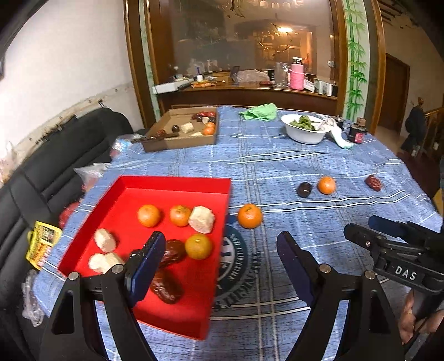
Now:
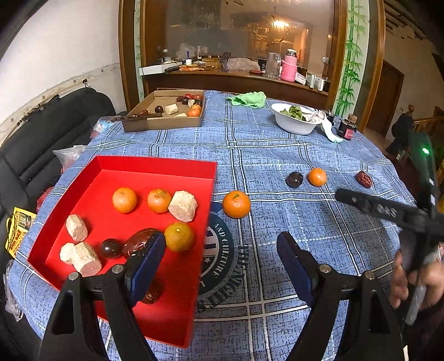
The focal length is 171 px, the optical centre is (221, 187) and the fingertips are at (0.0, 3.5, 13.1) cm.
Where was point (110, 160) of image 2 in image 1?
[134, 179]
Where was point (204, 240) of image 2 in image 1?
[220, 249]
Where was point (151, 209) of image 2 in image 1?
[173, 223]
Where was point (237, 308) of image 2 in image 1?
[249, 308]
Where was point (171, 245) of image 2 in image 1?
[191, 253]
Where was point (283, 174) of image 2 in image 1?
[294, 185]
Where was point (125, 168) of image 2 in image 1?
[147, 186]
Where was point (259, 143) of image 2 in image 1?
[270, 156]
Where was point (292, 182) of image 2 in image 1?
[302, 192]
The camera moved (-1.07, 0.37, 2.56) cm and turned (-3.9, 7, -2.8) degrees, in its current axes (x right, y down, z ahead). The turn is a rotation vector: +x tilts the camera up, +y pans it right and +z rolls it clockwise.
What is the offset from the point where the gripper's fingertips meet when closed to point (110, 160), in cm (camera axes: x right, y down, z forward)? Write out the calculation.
Same point in image 1: (134, 179)
Lens distortion: too large to triangulate
Depth by eye ~ 25.9 cm
Right of the camera ~ -20.0 cm
Down from the camera ~ -4.9 cm
From the fingertips = (right, down, depth) - fingertips = (-20.0, -4.9, 25.9) - (0.0, 3.5, 13.1) = (-20.0, -8.4, 12.8) cm
Between the fingers? no
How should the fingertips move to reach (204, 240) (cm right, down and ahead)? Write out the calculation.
Same point in image 1: (220, 249)
Lens distortion: small
Corrected for the turn = (220, 249) rotated by (3.9, -7, 2.8) degrees = (197, 236)
Disparity in x = 197 - 204 = -7 px, too small to triangulate
Depth by eye ~ 16.3 cm
Right of the camera ~ -1.7 cm
Down from the camera ~ 5.3 cm
From the fingertips = (right, down, depth) - fingertips = (-1.7, 5.3, 16.3) - (0.0, 3.5, 13.1) = (-1.7, 1.8, 3.2) cm
Between the fingers? no
